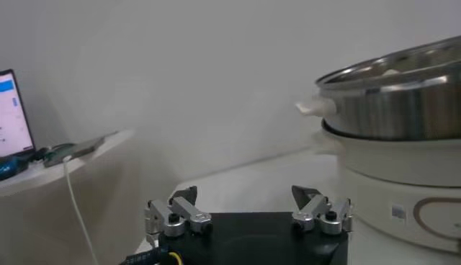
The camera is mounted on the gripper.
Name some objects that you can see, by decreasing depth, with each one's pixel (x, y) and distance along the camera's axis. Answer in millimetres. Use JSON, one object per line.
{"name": "blue computer mouse", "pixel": [9, 167], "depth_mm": 421}
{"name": "white electric cooker", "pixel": [392, 122], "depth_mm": 253}
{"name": "stainless steel steamer pot", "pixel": [414, 93], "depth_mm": 228}

